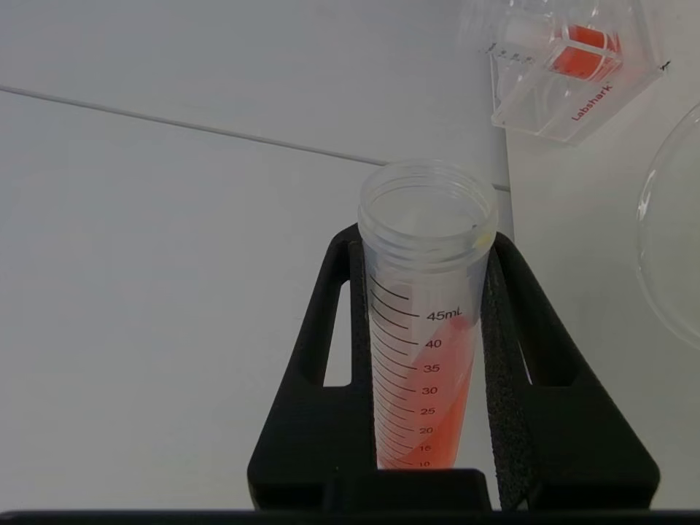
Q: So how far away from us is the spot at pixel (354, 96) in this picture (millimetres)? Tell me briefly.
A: About 460 mm from the camera.
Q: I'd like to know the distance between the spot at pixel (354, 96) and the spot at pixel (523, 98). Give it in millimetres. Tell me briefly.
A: 191 mm or so.
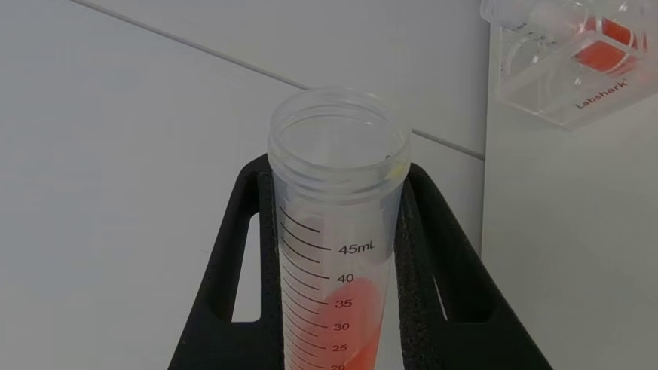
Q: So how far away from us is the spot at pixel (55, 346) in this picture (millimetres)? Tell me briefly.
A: About 302 mm from the camera.
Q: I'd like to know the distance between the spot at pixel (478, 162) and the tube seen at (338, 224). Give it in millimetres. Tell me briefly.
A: 409 mm or so.
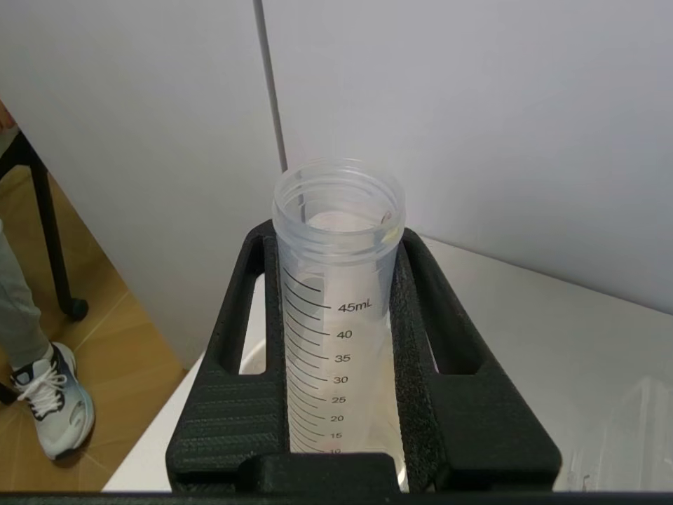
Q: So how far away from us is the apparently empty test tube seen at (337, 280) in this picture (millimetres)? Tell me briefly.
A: About 111 mm from the camera.
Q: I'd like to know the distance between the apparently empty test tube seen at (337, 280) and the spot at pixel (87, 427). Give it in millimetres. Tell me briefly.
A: 1145 mm or so.
